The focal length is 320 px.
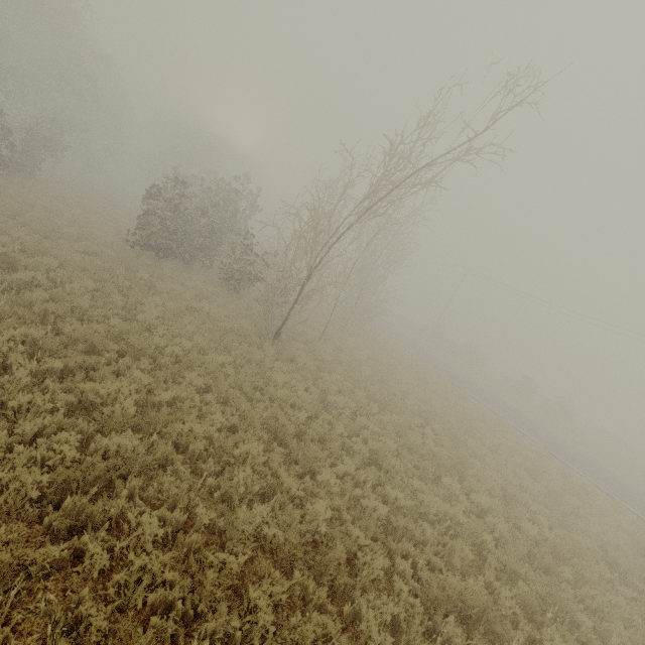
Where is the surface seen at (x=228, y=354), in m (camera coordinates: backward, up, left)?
(-11.27, -1.11, 3.29)

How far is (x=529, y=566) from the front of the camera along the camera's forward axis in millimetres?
7777

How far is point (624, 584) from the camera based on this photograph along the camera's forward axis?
29.7ft

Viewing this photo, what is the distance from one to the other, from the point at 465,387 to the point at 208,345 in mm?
22418

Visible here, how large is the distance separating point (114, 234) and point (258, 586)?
70.6 ft

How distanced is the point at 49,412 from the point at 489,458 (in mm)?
13903

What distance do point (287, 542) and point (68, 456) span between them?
11.8ft

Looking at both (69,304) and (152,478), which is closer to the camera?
(152,478)

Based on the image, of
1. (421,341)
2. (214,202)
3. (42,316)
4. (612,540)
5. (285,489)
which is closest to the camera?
(285,489)

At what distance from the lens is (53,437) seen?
5.02 m

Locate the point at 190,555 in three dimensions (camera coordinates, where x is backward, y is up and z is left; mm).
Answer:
(-4598, -3326, 1875)

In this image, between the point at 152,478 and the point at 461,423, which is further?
the point at 461,423

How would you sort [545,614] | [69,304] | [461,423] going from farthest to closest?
[461,423]
[69,304]
[545,614]

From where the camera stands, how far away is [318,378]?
13.4 metres

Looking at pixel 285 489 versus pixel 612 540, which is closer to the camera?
pixel 285 489

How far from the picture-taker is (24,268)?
421 inches

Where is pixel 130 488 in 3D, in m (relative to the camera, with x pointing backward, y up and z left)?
(-4.93, -2.54, 2.94)

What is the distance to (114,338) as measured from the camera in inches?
343

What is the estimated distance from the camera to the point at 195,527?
4.88m
